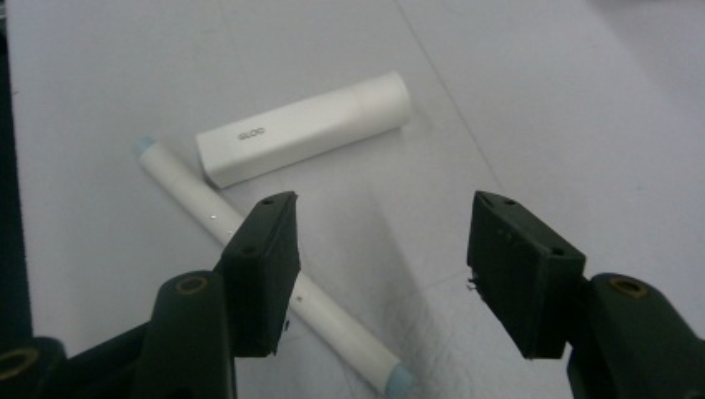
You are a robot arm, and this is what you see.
The estimated length of the white glue stick at (320, 123) is 0.09 meters.
Measured across, the white glue stick at (320, 123) comes to 0.02 meters.
Seen from the camera, the white glue stick at (320, 123) lies at a depth of 0.15 meters.
